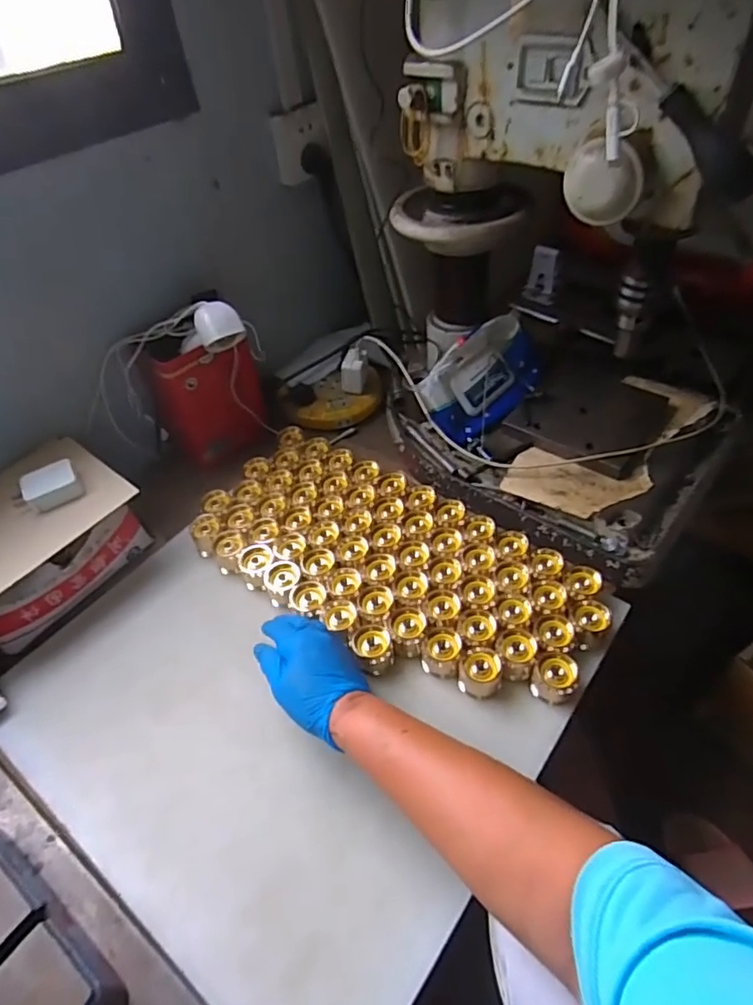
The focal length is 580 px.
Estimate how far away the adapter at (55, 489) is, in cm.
65.0
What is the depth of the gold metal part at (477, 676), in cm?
57.6
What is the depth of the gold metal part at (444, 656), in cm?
58.9
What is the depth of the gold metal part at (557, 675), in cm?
56.0
